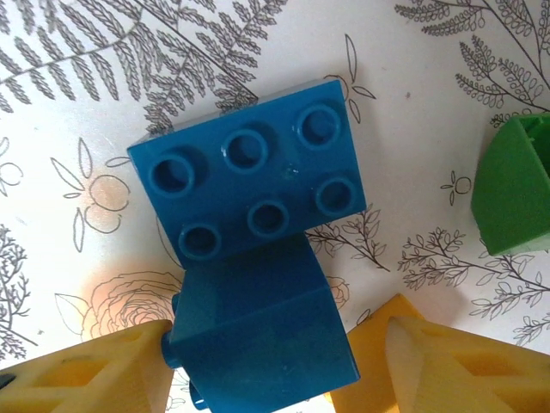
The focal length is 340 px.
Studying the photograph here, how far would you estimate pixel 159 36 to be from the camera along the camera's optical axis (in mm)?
80

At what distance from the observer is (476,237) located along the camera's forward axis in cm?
11.3

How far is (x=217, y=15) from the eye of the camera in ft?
0.262

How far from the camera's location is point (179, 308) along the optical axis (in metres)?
0.081

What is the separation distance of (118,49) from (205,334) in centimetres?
6.9

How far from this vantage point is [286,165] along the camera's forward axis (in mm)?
73

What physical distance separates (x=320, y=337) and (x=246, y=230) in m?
0.030

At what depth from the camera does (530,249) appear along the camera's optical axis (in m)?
0.099

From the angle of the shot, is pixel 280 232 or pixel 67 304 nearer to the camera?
pixel 280 232

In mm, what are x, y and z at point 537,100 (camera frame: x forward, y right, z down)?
(98, 77, -31)

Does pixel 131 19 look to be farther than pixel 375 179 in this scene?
No

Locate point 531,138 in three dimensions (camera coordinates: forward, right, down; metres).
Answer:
(0.086, 0.066, -0.018)

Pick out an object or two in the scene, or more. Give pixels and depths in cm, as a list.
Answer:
- green brick (516, 184): 8.9 cm
- table (70, 103): 8.2 cm
- blue six-stud brick (250, 194): 7.4 cm

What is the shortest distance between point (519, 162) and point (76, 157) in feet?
0.382

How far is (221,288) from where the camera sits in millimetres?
83

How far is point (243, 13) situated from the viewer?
8.0 cm
